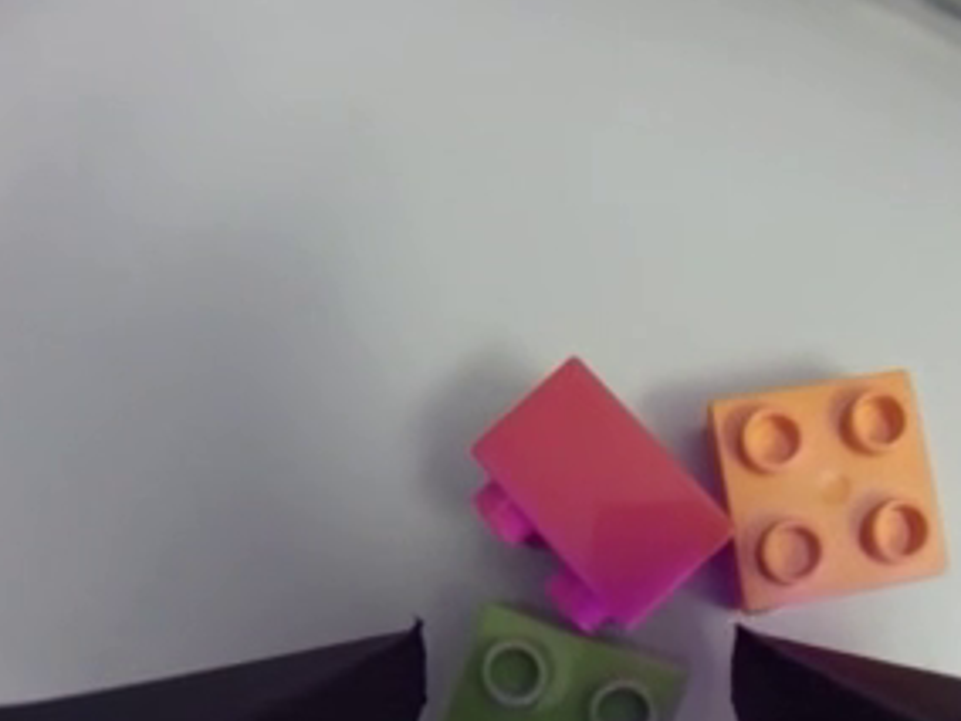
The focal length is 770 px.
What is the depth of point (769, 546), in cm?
10.3
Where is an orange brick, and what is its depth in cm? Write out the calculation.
Pixel: (827, 472)
Endpoints: (810, 387), (847, 590)
Span in the image = sqrt((847 - 810)**2 + (590 - 387)**2) = 206 px
True span ~ 3.0 cm
Distance from the camera = focal length * true span / span in the image = 770 * 3.0 / 206 = 11.2 cm
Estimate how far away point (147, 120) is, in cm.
15.8
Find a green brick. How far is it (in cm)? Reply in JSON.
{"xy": [563, 709], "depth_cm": 11.1}
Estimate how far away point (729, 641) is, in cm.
12.3
